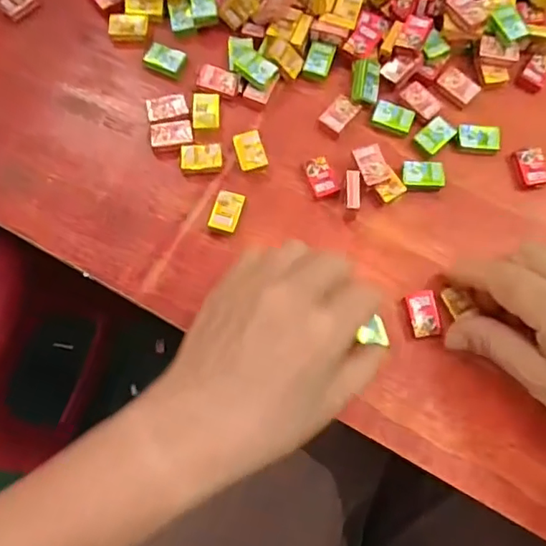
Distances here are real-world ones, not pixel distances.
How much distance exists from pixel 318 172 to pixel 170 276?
11.0 cm

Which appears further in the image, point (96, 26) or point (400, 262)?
point (96, 26)

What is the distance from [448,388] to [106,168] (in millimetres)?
246

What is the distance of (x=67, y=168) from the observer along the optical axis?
1.082ft

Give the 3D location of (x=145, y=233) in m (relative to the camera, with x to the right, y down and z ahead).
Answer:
(-0.078, -0.024, 0.317)

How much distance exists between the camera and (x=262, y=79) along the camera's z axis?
0.330 m

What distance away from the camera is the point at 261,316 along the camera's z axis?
0.220 m

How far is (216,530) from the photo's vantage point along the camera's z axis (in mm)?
317

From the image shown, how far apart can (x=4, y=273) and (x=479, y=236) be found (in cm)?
54.9

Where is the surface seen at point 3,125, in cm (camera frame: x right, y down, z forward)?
(-17.2, -9.4, 33.2)

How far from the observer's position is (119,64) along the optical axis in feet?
1.152

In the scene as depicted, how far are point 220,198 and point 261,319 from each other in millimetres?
120

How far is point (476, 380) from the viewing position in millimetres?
297

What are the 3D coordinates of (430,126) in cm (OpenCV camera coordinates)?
(10.1, -9.3, 33.2)

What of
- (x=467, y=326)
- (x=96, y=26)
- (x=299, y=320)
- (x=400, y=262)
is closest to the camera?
(x=299, y=320)

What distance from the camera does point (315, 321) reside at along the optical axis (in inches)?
8.43

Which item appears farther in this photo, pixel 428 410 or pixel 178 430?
pixel 428 410

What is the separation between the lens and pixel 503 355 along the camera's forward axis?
265 millimetres

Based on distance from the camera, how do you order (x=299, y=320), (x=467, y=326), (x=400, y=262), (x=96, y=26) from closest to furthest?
(x=299, y=320) → (x=467, y=326) → (x=400, y=262) → (x=96, y=26)

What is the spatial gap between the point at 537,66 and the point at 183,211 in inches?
9.93

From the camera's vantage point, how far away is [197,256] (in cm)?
31.3

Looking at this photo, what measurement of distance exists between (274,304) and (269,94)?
0.579 feet

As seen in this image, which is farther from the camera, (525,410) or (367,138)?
(367,138)
